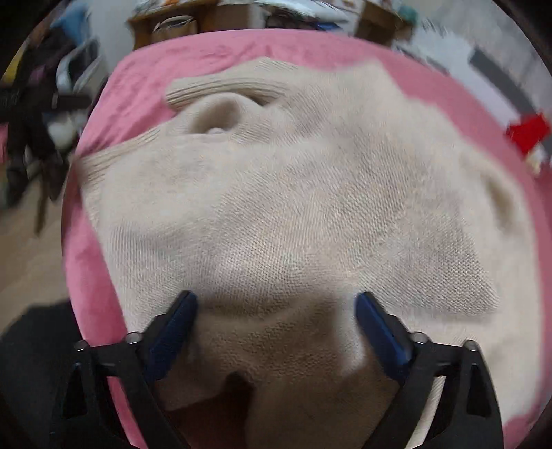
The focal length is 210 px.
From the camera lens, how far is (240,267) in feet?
0.348

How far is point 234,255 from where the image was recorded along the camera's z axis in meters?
0.109

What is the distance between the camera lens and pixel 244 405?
8.3cm

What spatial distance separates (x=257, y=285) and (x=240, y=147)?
0.086 metres

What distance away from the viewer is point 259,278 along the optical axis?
0.103 m

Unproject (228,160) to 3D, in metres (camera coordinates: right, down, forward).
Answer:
(-0.030, -0.045, 0.124)

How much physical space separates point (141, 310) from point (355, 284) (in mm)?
118

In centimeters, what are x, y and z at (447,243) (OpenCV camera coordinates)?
(10.3, 0.6, 9.7)

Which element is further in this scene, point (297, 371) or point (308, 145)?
point (308, 145)

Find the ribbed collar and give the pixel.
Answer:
(224,90)

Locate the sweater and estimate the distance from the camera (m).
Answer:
(293, 207), 0.115 m

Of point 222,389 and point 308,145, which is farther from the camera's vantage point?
point 308,145

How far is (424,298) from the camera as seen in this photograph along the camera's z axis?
0.315 feet

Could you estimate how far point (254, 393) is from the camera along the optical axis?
8.5cm

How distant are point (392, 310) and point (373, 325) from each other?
2.4cm

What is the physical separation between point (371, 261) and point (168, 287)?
0.111 metres

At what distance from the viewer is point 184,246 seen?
4.42 inches

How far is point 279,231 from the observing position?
0.111m
